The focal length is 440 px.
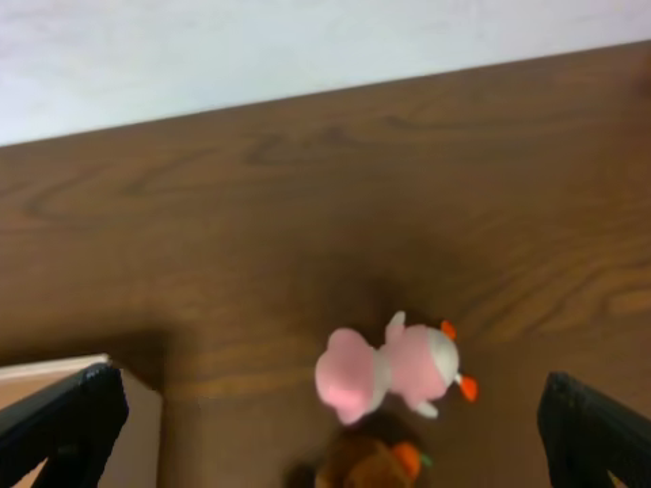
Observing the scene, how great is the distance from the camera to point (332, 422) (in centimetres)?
33.9

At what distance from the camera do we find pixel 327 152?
0.49 metres

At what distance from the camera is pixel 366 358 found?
12.11 inches

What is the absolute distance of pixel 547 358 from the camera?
0.36 meters

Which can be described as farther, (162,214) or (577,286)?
(162,214)

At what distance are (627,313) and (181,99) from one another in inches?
20.00

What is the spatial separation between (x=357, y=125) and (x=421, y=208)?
0.14 metres

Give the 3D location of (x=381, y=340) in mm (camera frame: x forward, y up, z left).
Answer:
(373, -82, -48)

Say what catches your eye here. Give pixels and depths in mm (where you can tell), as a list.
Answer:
- pink plush (387, 369): 324 mm
- brown plush (362, 469)

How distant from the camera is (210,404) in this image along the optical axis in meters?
0.35

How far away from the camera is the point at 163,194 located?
1.539 ft

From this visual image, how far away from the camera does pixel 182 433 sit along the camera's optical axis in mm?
338

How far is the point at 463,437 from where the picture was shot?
12.96 inches

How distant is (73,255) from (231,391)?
21.6 cm

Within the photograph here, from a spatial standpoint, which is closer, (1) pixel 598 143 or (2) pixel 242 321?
(2) pixel 242 321

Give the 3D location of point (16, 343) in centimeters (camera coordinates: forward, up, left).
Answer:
(38.2, -8.7, 27.0)

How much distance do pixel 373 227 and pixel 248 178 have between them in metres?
0.15

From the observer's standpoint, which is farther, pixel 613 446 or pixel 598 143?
pixel 598 143
